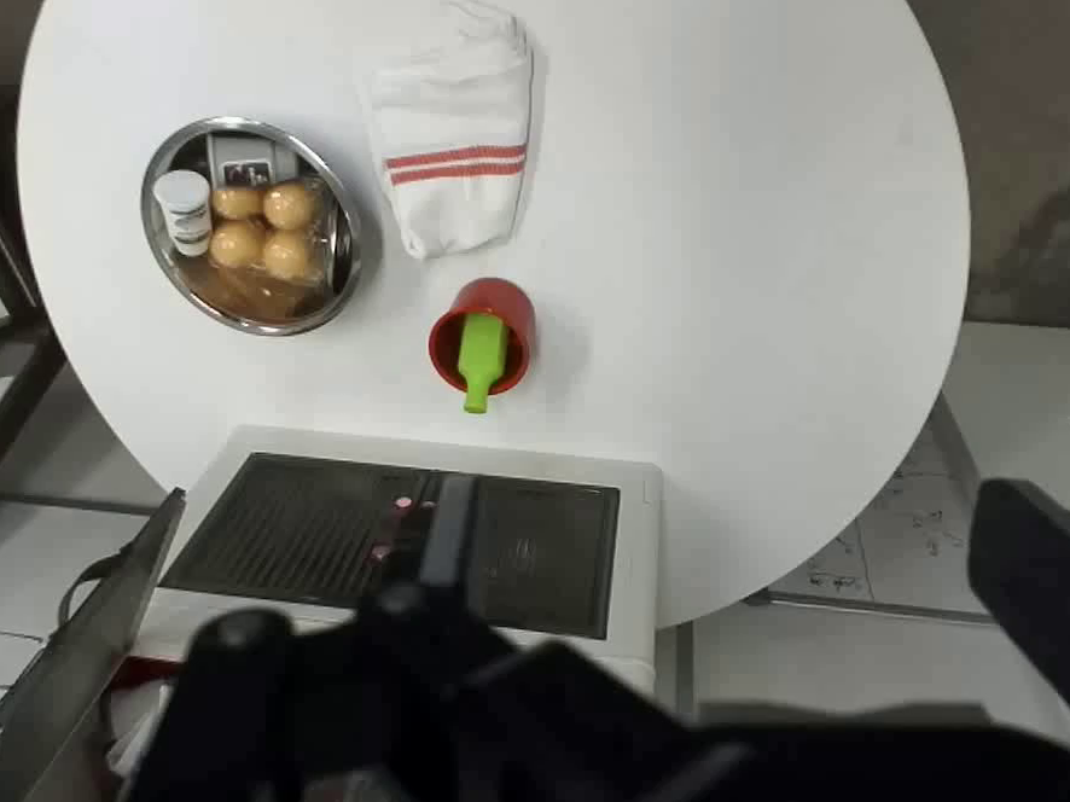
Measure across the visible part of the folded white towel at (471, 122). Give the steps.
Physical size ≈ 14.5 cm
Edge pixels: (370, 144), (533, 110)
Size in pixels = sqrt((533 - 370)^2 + (144 - 110)^2) = 167 px
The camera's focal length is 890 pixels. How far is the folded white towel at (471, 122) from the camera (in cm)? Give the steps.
Distance from the camera = focal length * physical size / size in pixels = 890 * 14.5 / 167 = 77.3 cm
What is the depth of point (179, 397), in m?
0.967
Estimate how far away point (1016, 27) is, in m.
1.297
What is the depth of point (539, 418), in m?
0.907
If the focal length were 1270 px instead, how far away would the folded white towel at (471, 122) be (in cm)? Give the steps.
Distance from the camera = focal length * physical size / size in pixels = 1270 * 14.5 / 167 = 110.3 cm
